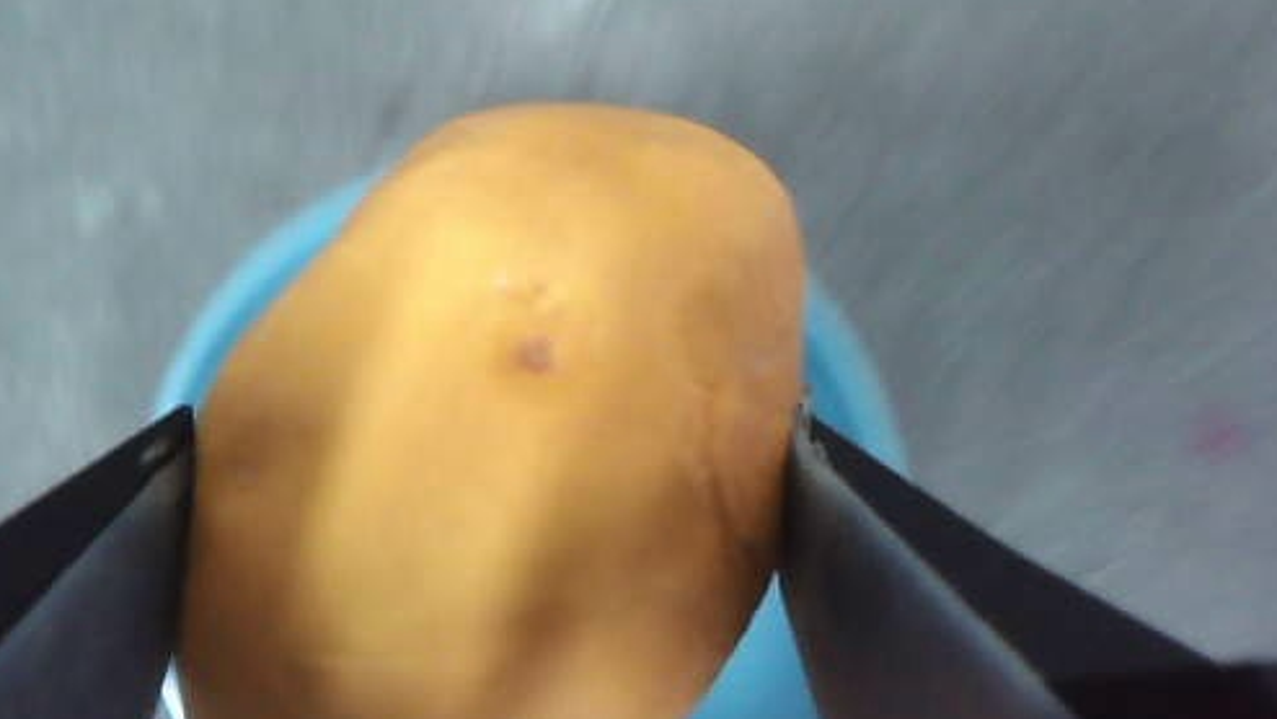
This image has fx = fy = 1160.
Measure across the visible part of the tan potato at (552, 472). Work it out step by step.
Real size: about 5.7 cm
Opposite edges: (200, 472), (781, 472)
Size in the image = 781 - 200 = 581 px
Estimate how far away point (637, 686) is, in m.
0.10
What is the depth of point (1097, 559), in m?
0.23
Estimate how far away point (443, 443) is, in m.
0.10
